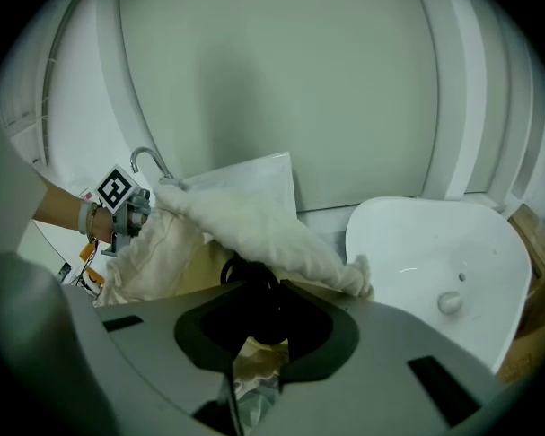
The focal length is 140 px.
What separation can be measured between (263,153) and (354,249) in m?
0.531

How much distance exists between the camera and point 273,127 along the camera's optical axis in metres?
0.507

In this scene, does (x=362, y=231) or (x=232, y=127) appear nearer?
(x=362, y=231)

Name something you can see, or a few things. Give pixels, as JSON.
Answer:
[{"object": "cloth", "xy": [255, 223]}, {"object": "hair dryer", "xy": [254, 285]}]

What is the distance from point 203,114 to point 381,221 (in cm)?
88.6

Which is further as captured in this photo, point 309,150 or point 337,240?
point 337,240

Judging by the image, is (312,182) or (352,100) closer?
(352,100)

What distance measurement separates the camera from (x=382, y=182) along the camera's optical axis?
59.1 centimetres

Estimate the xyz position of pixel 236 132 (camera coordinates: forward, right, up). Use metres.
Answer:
(0.532, -0.161, 0.383)

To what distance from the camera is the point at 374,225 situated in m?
0.433

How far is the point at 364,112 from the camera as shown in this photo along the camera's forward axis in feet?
1.334

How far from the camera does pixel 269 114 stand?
472mm

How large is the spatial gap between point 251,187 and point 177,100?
0.590 metres

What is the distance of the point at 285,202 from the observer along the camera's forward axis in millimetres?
283

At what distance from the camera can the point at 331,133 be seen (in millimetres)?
490

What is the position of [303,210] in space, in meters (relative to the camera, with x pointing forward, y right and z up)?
(0.770, 0.181, 0.044)

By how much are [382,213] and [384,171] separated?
0.285m

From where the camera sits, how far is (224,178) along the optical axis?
1.717 ft
